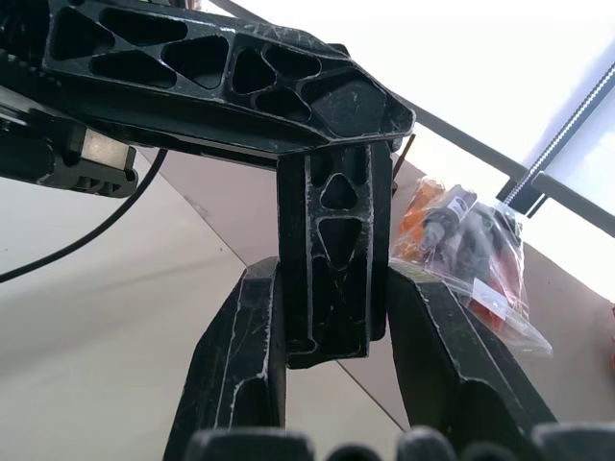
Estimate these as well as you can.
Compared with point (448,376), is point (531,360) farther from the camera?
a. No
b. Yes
b
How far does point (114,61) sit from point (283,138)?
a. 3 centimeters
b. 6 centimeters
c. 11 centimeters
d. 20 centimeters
a
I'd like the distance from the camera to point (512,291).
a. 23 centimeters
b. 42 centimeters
b
